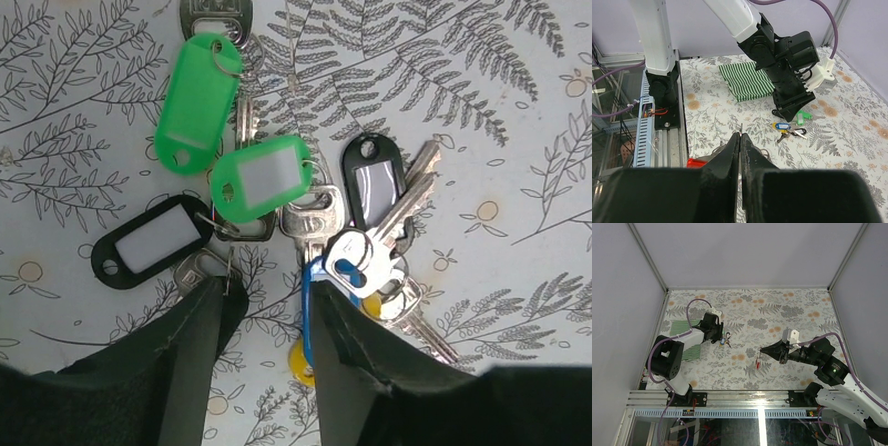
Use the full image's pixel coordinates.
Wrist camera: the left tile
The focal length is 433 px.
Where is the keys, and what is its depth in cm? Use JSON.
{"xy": [312, 223], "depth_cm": 16.2}
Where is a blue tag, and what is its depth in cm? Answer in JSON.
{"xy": [343, 268], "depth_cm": 16.3}
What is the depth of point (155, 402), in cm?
6.6
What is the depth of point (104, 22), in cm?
14.3
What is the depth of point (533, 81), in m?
0.16
